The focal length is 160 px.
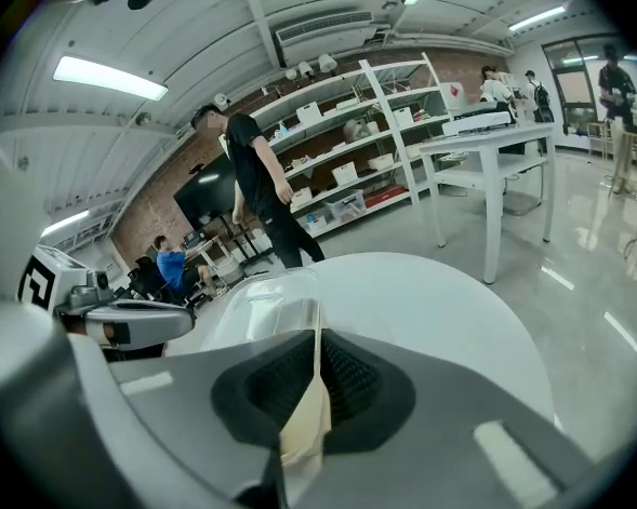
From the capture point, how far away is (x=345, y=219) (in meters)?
2.015

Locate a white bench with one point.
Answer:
(494, 135)

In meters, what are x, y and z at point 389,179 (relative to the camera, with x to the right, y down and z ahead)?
(1.160, -1.210, 2.400)

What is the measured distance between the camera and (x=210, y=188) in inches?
80.47

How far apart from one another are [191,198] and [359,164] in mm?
2648

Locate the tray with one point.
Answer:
[261, 299]

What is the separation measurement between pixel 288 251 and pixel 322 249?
3.371 feet

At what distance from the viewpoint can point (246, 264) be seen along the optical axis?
2.849 m

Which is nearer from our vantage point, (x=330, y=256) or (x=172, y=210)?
(x=330, y=256)

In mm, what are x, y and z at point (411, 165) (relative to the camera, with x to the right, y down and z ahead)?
(1551, -1473, 2314)

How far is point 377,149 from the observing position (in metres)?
2.191

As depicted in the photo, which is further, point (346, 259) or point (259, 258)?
point (259, 258)

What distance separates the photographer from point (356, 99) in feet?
4.726

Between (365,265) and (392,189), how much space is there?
2191 millimetres

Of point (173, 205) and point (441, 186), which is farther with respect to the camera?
point (173, 205)

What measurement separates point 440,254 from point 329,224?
56.13 inches

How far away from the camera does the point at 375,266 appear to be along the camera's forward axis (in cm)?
27.2

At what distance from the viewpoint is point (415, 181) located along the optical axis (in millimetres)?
2205

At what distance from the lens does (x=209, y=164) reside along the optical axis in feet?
6.189
